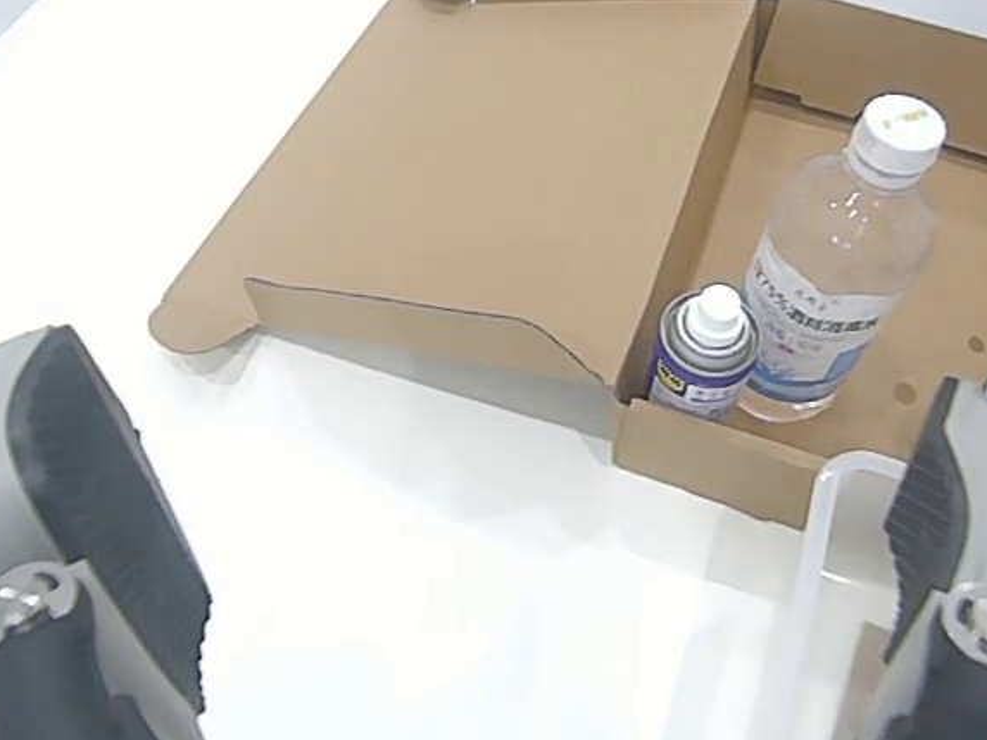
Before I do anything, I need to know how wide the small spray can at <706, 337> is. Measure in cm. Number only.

4.0

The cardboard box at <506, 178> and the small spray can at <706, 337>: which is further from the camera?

cardboard box

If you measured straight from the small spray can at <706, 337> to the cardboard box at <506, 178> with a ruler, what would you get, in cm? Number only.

17.9

